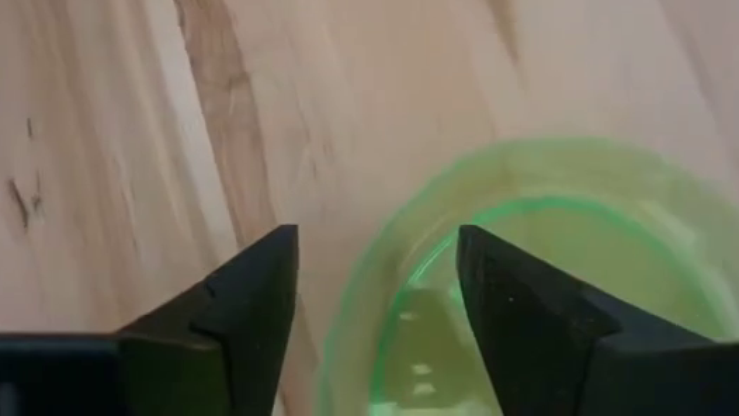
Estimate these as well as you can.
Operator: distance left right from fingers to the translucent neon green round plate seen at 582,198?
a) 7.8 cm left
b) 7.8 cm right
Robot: b)
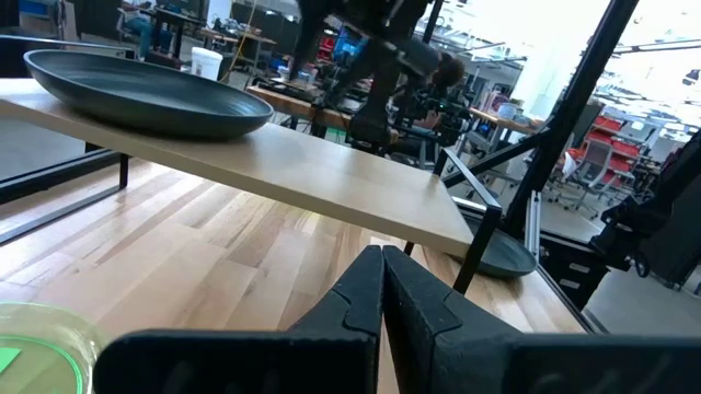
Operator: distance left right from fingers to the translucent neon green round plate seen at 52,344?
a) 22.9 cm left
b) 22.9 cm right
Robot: a)
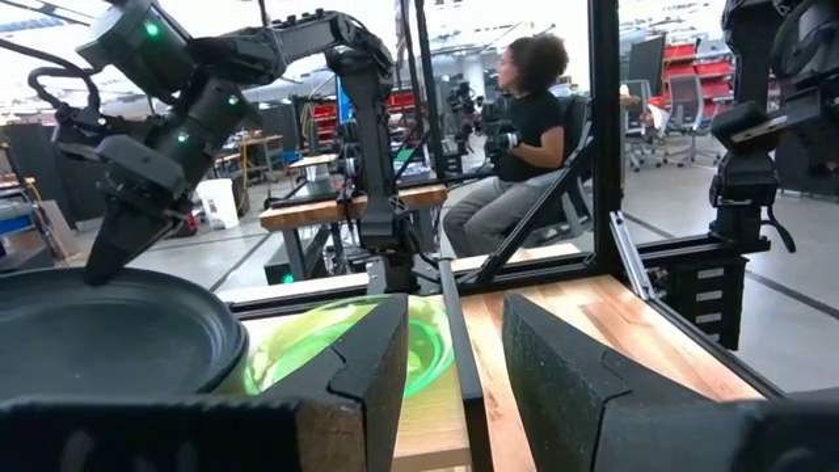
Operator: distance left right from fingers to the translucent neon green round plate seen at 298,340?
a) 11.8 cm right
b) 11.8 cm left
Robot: b)
